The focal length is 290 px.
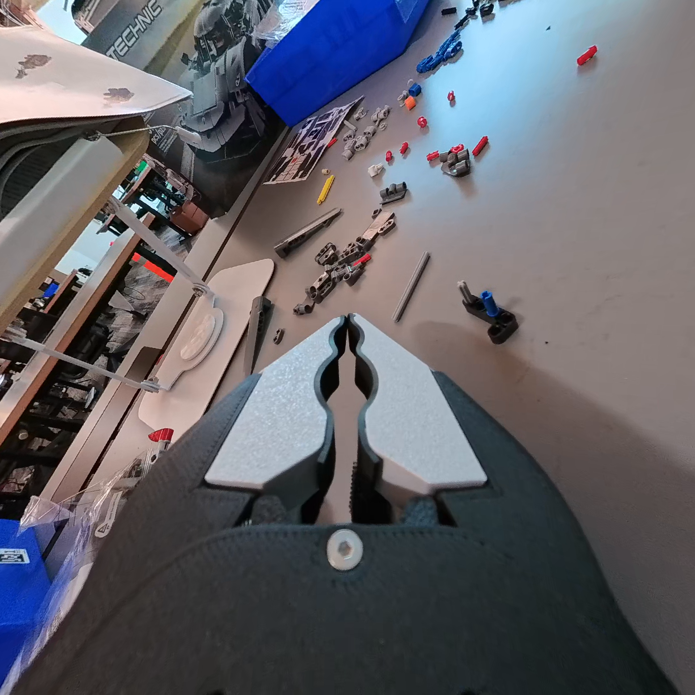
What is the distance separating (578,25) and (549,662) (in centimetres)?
37.3

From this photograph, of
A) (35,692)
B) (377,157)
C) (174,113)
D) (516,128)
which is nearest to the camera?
(35,692)

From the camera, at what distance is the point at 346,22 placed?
390 millimetres

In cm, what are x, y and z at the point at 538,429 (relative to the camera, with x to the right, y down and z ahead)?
(8.1, 3.5, 12.4)

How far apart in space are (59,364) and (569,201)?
1.998 metres

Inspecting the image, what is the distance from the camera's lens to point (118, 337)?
3.845m

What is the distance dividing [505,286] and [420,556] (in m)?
0.153

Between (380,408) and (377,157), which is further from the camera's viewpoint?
(377,157)

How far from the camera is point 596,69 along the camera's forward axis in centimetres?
19.3

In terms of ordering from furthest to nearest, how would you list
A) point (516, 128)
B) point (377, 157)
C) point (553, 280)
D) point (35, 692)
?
point (377, 157), point (516, 128), point (553, 280), point (35, 692)

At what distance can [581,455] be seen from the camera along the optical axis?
112mm

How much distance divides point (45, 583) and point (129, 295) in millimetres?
5106

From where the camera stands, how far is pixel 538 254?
0.523 ft

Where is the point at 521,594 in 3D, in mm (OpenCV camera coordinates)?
(26, 37, 44)

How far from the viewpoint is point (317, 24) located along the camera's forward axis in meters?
0.401

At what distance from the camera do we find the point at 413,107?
318 mm

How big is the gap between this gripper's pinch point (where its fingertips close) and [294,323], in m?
0.126

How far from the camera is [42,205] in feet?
0.701

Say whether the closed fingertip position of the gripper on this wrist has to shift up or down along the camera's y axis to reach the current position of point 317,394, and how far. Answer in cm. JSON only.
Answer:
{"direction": "down", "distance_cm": 2.9}

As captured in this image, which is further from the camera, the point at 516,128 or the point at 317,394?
the point at 516,128

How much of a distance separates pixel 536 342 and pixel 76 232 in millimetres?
340

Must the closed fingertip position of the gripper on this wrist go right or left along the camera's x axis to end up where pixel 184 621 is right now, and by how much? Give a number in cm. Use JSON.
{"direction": "left", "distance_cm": 2.3}

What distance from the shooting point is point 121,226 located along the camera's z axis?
4.307 meters

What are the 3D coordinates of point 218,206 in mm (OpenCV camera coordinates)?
(-250, -272, 564)

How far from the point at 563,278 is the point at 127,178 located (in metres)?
5.248

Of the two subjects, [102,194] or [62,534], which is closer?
[102,194]

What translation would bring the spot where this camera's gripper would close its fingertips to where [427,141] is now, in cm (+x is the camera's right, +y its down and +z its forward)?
(7.5, -17.8, 12.2)
